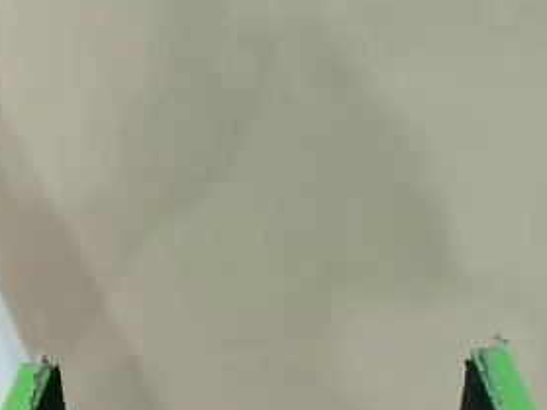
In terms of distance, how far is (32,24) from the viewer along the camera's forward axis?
269mm

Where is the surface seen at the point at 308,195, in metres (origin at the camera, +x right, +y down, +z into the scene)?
(0.013, -0.003, 0.253)

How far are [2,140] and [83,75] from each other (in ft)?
0.14

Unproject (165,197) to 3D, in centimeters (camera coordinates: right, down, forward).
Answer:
(-3.9, -0.3, 25.8)

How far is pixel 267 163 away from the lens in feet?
0.84

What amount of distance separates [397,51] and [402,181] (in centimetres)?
4.8

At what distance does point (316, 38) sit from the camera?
25.7 centimetres

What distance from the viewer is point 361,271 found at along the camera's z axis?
0.818 feet

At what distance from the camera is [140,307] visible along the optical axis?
10.07 inches

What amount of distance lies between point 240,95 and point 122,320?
9.4 cm

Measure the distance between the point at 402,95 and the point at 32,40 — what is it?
14.6 cm

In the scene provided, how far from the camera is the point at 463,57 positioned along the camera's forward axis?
25.1 cm

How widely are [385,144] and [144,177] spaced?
0.09 m

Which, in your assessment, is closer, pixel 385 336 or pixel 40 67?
pixel 385 336

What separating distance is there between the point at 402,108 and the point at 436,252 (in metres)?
0.05

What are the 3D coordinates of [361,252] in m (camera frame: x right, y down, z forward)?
(0.031, 0.017, 0.250)

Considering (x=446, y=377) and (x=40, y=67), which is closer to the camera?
(x=446, y=377)

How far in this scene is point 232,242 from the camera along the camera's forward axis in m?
0.25

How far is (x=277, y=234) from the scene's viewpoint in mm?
253

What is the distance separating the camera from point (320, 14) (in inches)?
10.15
